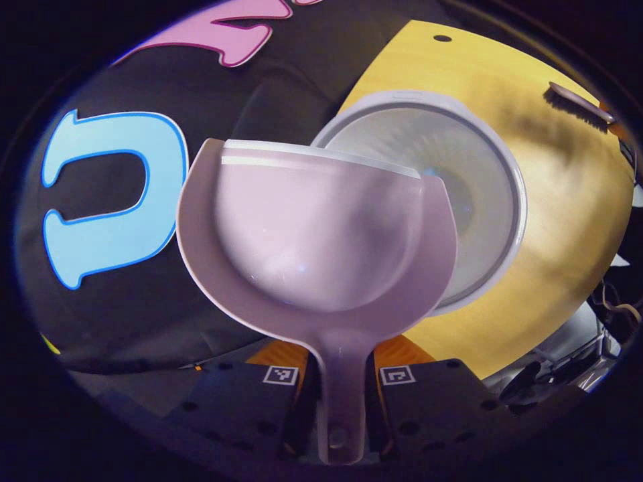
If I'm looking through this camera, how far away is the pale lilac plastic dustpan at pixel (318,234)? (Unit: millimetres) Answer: 146 mm
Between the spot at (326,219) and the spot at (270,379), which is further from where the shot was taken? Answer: the spot at (326,219)
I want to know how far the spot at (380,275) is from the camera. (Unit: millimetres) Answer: 146 mm
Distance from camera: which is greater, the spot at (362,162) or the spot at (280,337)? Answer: the spot at (362,162)
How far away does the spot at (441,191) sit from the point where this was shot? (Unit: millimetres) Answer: 149 mm
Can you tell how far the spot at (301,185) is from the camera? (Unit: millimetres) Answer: 147 mm
